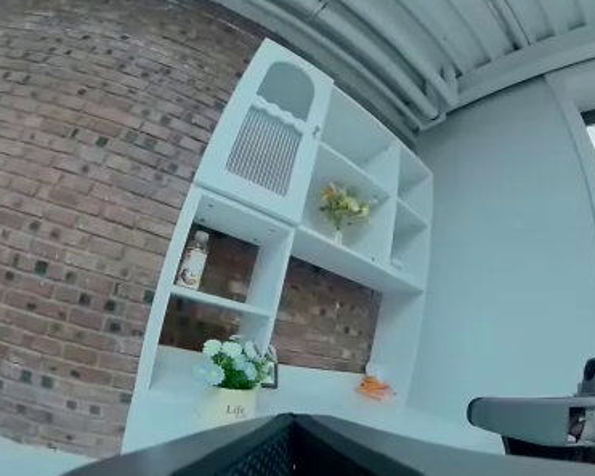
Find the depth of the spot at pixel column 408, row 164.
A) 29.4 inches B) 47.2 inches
B) 47.2 inches
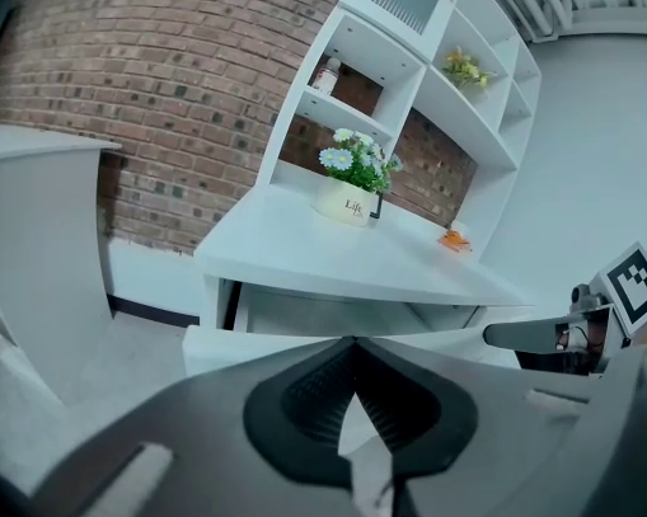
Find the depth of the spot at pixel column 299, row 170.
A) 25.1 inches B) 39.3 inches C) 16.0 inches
A) 25.1 inches
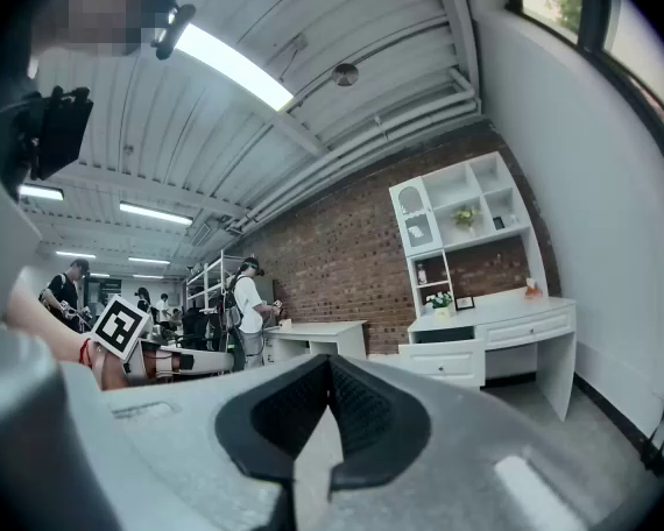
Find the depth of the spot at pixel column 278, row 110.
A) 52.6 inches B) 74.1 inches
A) 52.6 inches
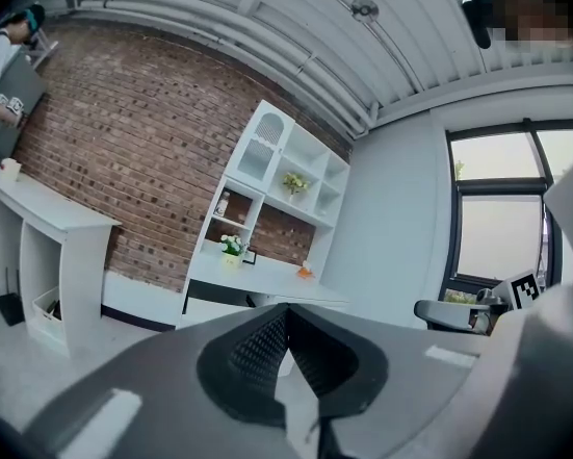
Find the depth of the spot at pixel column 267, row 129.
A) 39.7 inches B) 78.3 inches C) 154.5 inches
A) 39.7 inches
